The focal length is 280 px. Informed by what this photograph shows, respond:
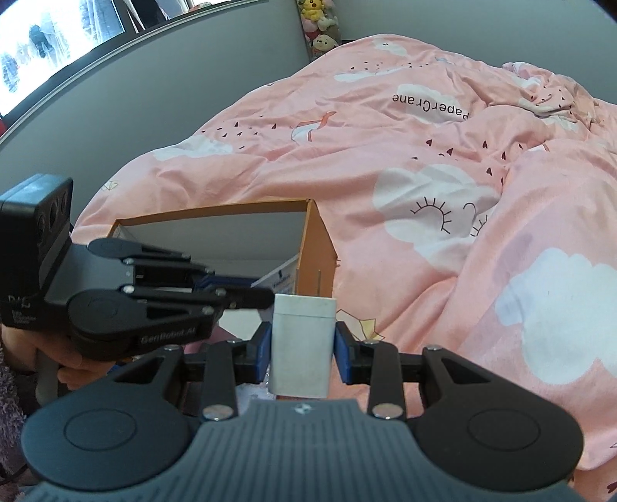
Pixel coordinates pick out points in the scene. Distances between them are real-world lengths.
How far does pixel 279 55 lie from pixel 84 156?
1.454 m

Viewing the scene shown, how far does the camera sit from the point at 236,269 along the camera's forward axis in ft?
1.281

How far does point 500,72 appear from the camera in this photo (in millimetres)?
614

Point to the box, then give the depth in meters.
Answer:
(314, 231), 0.268 meters

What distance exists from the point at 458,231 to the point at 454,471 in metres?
0.351

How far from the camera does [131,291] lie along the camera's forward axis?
0.503 feet

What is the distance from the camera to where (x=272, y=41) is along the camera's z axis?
1.587 metres

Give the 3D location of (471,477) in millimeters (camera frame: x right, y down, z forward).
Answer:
(28, 37, 32)

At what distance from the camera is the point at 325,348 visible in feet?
0.407

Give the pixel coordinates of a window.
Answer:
[58, 42]

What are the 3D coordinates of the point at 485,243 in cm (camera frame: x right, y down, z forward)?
(20.3, -1.7, 27.9)

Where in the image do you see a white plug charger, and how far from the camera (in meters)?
(303, 340), 0.125 meters

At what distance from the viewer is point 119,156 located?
3.939 ft

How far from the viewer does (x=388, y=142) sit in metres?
0.428

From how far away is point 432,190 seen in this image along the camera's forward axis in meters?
0.343

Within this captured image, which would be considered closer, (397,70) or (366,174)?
(366,174)

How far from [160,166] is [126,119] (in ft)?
3.499

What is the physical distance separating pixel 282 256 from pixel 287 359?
0.249 m

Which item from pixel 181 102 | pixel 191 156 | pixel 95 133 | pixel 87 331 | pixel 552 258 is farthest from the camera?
pixel 181 102

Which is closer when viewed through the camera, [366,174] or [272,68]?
[366,174]
